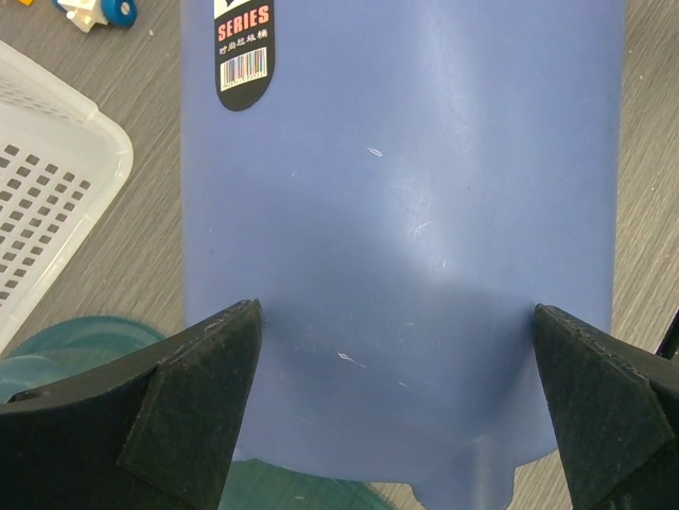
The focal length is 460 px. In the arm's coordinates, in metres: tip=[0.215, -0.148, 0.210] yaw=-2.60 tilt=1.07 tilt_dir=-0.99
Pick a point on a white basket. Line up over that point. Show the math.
White basket: at (42, 153)
Going straight down, the gripper lands at: (396, 312)
Offset right in the image ≈ -0.267 m
Offset up in the image ≈ 0.126 m
Image right, in the arm's axes = (cos(yaw), sin(yaw)) = (cos(-2.60), sin(-2.60)) = (-0.857, -0.516)
Image up, in the arm's axes = (-sin(yaw), cos(yaw)) = (0.516, -0.857)
Move = offset right × image right + offset up × image up = -0.267 × (-0.857, -0.516) + 0.126 × (0.516, -0.857) = (0.294, 0.030) m
Goal = tip + move = (0.215, -0.148) + (0.294, 0.030) = (0.509, -0.118) m
Distance to move = √(0.294² + 0.030²) = 0.296 m
Lined up before the move (within 0.02 m)? 0.296 ≥ 0.02, so no
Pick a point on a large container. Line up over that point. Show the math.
Large container: at (399, 124)
Going straight down, the gripper lands at: (396, 312)
Offset right in the image ≈ 0.003 m
Offset up in the image ≈ 0.056 m
Image right, in the arm's axes = (cos(yaw), sin(yaw)) = (cos(-2.60), sin(-2.60)) = (-0.857, -0.516)
Image up, in the arm's axes = (-sin(yaw), cos(yaw)) = (0.516, -0.857)
Move = offset right × image right + offset up × image up = 0.003 × (-0.857, -0.516) + 0.056 × (0.516, -0.857) = (0.026, -0.050) m
Goal = tip + move = (0.215, -0.148) + (0.026, -0.050) = (0.241, -0.198) m
Distance to move = √(0.026² + (-0.050)²) = 0.056 m
Lined up before the move (within 0.02 m)? 0.056 ≥ 0.02, so no
